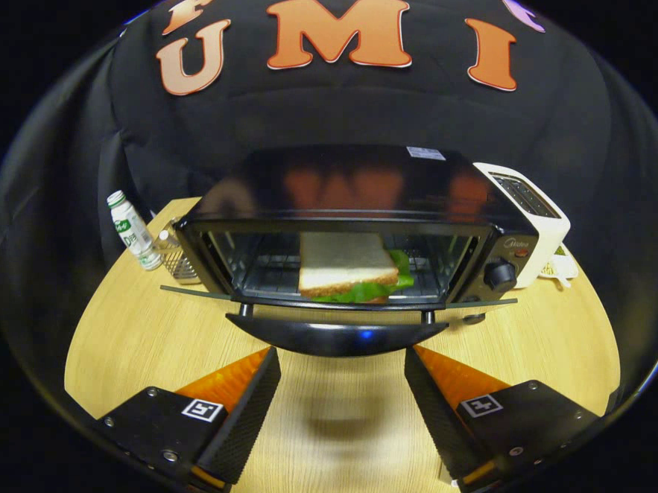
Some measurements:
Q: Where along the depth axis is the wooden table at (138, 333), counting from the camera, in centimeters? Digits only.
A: 29.0
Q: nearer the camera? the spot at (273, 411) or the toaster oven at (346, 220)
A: toaster oven at (346, 220)
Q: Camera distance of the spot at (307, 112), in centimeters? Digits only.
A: 53.8
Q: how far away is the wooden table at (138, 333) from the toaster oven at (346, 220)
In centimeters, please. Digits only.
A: 40.0
